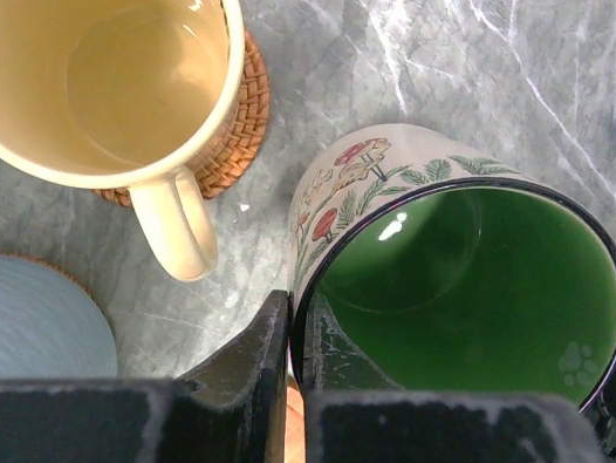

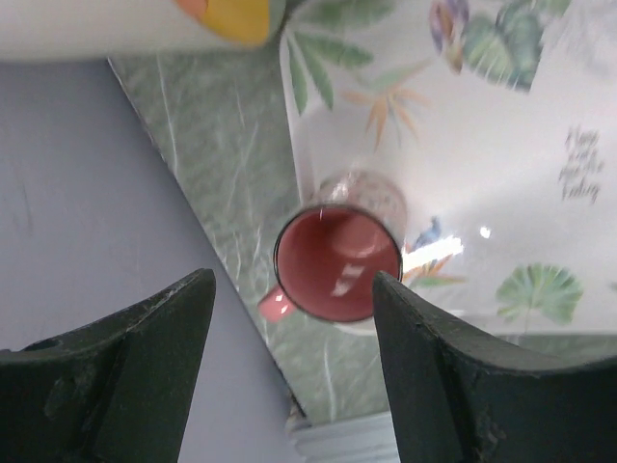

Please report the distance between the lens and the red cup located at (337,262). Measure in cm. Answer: 33.6
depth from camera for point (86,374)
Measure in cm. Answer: 6.6
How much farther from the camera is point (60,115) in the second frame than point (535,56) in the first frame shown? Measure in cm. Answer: 6.3
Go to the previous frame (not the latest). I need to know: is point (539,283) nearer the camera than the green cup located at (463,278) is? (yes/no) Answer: yes
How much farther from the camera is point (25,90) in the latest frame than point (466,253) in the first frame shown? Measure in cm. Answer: 9.0
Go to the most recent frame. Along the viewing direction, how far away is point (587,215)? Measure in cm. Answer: 31.3
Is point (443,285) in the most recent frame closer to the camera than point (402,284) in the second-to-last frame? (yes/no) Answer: no
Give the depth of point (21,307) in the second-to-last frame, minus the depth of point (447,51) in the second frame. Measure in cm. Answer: -12.8
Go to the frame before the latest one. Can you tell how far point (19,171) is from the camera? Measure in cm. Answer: 21.6
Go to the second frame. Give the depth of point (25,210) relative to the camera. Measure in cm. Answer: 26.2
